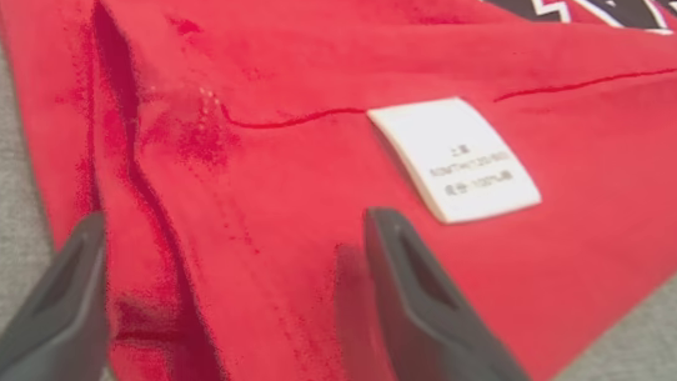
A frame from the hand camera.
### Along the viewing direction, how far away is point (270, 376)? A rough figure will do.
10 cm.

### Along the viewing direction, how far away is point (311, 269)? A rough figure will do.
11 cm.

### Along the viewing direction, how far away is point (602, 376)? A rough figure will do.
14 cm.

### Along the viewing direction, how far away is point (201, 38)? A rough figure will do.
14 cm.

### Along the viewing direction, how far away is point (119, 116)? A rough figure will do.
12 cm.

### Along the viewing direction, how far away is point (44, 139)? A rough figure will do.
11 cm.

